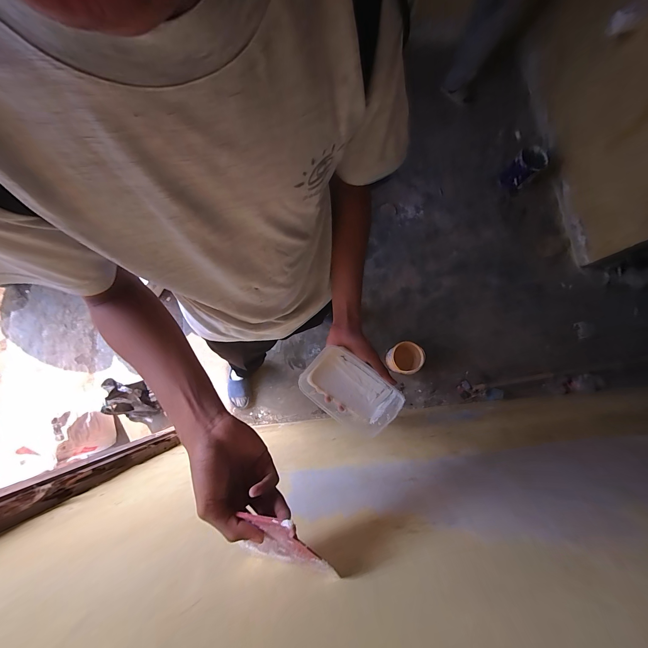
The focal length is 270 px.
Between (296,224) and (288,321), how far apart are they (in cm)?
20.1

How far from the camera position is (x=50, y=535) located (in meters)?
0.44

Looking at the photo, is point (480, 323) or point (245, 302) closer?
point (245, 302)

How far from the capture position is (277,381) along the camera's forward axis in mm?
1393

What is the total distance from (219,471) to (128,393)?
1.23m

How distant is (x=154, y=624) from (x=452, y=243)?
175.2cm

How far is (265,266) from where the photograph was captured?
1.214ft

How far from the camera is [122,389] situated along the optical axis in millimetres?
1209

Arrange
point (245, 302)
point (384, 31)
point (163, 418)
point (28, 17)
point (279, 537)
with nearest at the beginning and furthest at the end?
point (28, 17) → point (384, 31) → point (279, 537) → point (245, 302) → point (163, 418)

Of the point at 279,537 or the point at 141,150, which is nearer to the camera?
the point at 141,150

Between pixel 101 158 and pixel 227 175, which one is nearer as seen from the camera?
pixel 101 158

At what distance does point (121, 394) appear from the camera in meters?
1.21

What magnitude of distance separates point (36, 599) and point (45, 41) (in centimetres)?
49.9

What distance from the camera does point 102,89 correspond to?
0.14 m

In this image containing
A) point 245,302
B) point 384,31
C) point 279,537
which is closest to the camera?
point 384,31

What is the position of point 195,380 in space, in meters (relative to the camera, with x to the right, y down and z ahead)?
(-0.158, 0.070, 0.336)

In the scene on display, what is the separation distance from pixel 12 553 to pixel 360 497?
521mm

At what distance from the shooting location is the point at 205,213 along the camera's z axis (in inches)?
9.69

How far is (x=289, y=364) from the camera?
1.41 metres

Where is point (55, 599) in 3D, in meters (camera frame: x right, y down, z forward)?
(-0.291, 0.298, 0.295)

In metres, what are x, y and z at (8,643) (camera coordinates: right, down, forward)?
(-0.285, 0.289, 0.246)

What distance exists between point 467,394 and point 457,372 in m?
0.12

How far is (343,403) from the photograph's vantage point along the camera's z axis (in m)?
0.51
